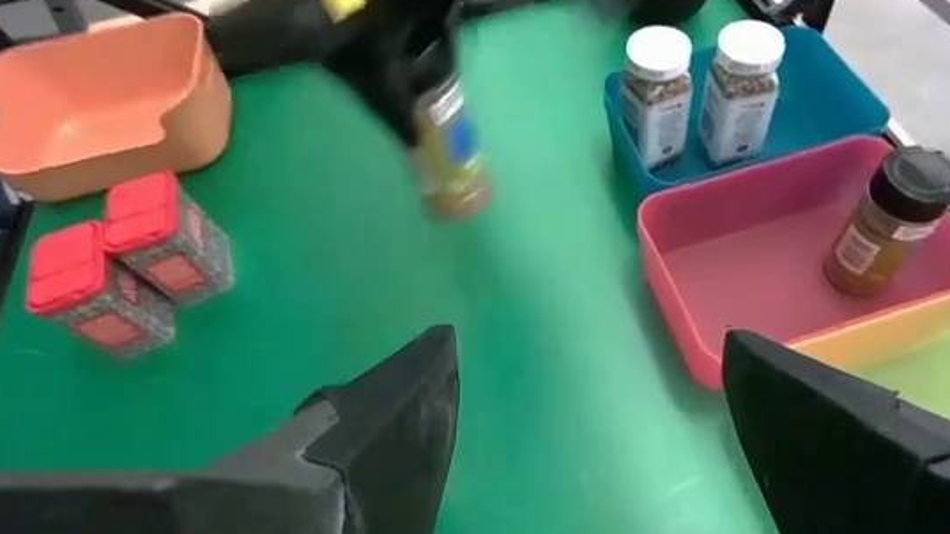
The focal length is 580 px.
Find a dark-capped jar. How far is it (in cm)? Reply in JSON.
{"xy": [887, 216], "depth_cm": 34.2}
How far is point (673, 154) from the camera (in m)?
0.48
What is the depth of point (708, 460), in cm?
35.5
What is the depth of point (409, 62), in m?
0.29
